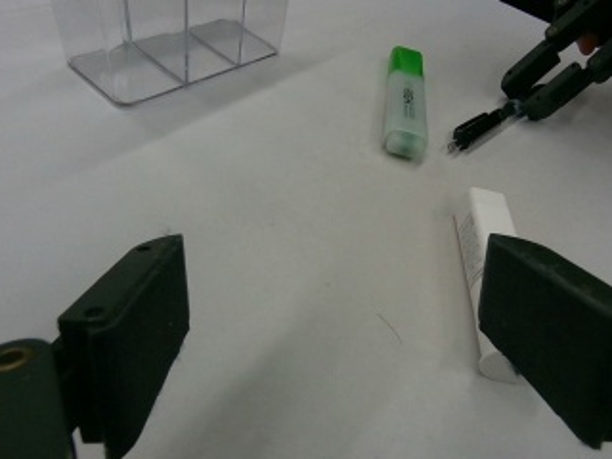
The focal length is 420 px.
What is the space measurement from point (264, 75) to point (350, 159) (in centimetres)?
9.1

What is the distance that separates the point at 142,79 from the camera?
0.218m

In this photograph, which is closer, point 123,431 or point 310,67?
point 123,431

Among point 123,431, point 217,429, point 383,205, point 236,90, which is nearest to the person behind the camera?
point 123,431

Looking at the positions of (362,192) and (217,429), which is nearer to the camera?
(217,429)

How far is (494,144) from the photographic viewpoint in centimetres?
27.2

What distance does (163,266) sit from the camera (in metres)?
0.082

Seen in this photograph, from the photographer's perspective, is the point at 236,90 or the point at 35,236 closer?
the point at 35,236

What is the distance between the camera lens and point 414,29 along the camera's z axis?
37.2 cm

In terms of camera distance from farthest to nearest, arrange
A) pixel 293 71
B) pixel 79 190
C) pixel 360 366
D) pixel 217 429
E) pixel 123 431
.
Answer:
pixel 293 71
pixel 79 190
pixel 360 366
pixel 217 429
pixel 123 431

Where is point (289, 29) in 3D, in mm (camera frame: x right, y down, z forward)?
(-13, -157, 324)

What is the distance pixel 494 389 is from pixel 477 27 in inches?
14.72

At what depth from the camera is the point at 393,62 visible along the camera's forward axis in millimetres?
295

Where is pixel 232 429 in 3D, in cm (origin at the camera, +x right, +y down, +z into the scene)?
(-2.3, 6.2, 12.9)

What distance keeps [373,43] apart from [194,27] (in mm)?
169

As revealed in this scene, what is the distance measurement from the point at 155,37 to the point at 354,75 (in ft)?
0.465

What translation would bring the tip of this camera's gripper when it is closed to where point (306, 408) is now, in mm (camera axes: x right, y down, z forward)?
(-8, 52, 25)

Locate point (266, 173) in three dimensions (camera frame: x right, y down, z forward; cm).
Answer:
(-2.0, -2.9, 21.0)

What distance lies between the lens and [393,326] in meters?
0.166

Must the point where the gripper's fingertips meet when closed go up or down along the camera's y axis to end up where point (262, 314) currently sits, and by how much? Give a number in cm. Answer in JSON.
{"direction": "down", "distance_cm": 2.5}

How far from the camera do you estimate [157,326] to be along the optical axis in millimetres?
79

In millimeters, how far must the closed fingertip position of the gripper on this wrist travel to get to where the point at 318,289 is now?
59

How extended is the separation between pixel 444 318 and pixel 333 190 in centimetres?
8.1

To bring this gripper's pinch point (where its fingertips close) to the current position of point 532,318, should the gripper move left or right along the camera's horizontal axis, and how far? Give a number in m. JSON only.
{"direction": "right", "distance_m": 0.036}

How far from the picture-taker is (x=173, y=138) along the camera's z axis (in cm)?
21.3

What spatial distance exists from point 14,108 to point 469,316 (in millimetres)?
238

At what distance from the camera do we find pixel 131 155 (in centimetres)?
19.9
